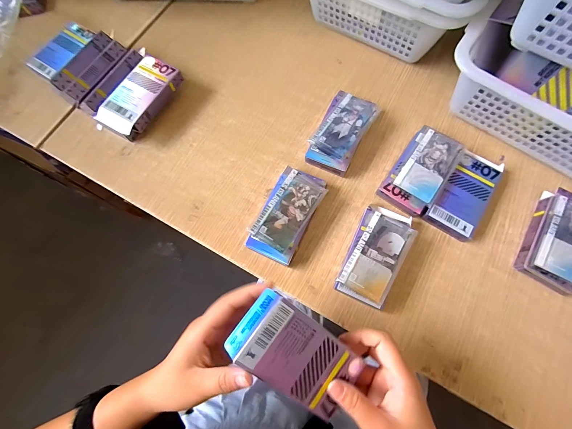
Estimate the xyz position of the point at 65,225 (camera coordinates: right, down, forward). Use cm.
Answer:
(-127.6, 6.6, 162.1)

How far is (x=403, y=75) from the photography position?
0.455 m

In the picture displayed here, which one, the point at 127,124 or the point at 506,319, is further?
the point at 127,124

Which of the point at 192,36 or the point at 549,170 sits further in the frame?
the point at 192,36

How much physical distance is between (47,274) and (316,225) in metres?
1.960

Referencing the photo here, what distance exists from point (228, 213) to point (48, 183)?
152.8 centimetres

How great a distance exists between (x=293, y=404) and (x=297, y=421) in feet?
0.089

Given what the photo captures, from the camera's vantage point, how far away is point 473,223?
1.165 ft

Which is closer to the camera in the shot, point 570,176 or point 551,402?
point 551,402

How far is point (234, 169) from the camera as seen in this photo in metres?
0.410

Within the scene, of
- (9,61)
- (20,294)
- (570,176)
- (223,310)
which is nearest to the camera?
(223,310)

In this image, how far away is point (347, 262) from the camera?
0.335 metres

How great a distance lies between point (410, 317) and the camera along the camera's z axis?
342 mm

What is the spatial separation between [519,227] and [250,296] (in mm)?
370

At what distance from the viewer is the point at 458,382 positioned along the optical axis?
322 mm

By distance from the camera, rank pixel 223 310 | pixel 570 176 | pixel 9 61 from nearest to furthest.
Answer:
pixel 223 310, pixel 570 176, pixel 9 61

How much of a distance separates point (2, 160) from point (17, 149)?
732 millimetres

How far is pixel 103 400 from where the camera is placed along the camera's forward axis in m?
0.260

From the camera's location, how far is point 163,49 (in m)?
0.481

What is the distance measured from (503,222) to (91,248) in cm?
201.8

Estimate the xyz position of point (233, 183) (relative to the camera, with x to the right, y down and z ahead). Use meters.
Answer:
(-0.075, -0.044, 0.402)

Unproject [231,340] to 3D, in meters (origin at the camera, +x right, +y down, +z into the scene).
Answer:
(-0.044, 0.100, 0.223)

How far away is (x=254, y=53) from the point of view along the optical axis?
0.476m
